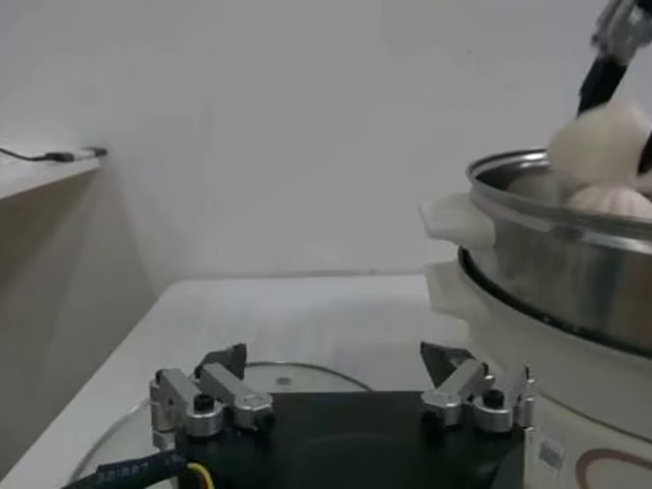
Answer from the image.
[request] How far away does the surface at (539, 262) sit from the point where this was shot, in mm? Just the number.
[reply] 266
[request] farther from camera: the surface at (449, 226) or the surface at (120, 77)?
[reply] surface at (120, 77)
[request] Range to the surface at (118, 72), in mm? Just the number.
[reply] 634
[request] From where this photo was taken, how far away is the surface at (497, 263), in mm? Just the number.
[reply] 305
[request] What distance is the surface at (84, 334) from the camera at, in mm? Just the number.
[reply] 779
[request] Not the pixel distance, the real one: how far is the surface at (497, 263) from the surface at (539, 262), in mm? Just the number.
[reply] 40
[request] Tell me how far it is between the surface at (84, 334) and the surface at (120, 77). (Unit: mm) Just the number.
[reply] 456
